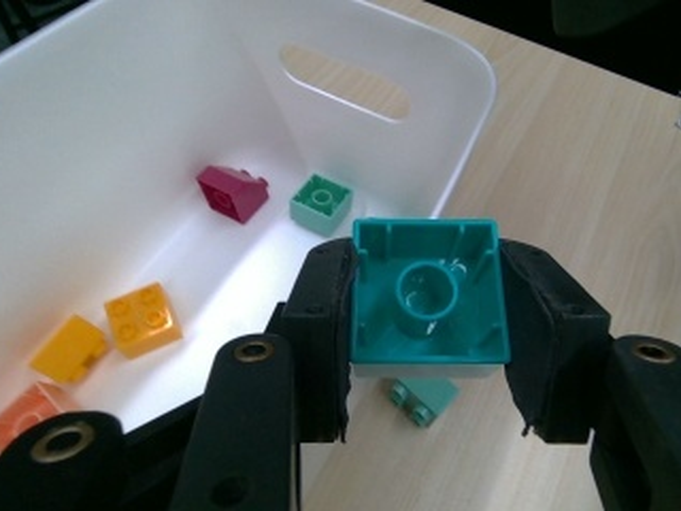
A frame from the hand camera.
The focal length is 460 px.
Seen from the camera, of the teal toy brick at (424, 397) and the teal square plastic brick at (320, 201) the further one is the teal square plastic brick.
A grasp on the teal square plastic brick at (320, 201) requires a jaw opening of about 0.04 meters.
